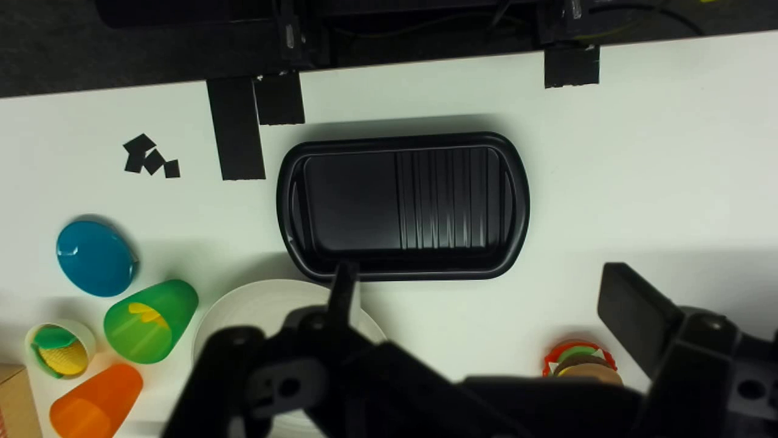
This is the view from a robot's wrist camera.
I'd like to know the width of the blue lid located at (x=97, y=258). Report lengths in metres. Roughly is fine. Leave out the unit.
0.10

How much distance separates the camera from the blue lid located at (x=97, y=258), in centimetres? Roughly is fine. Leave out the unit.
53

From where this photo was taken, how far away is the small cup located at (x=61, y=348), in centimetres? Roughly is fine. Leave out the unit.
53

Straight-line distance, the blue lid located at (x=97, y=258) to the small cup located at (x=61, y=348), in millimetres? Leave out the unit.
112

